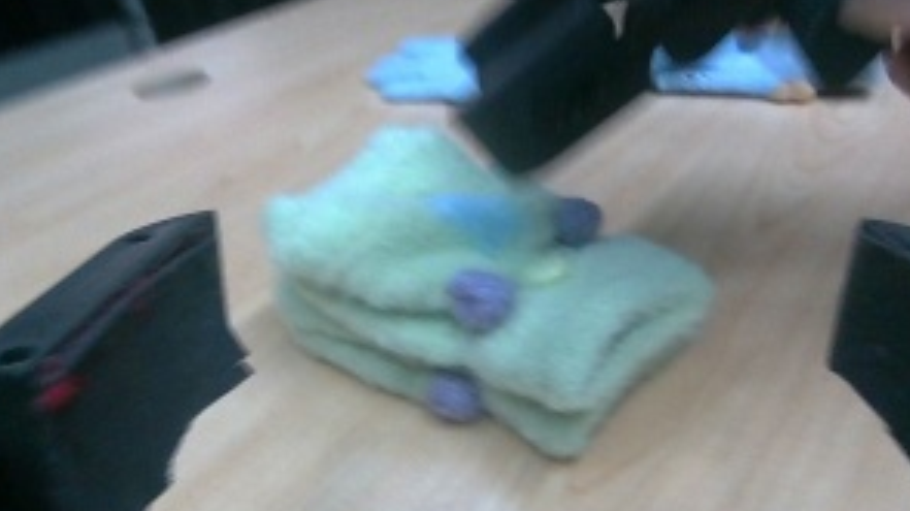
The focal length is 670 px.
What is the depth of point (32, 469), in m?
0.06
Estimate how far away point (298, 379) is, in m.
0.20
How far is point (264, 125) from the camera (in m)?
0.37
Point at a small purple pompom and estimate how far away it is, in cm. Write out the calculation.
Pixel: (484, 292)
Edges: (446, 290), (508, 311)
Apparent size = √((508 - 446)² + (311 - 290)²) = 65 px
Actual size ≈ 1.6 cm
Depth = focal length × actual size / apparent size = 670 × 1.6 / 65 = 16.5 cm
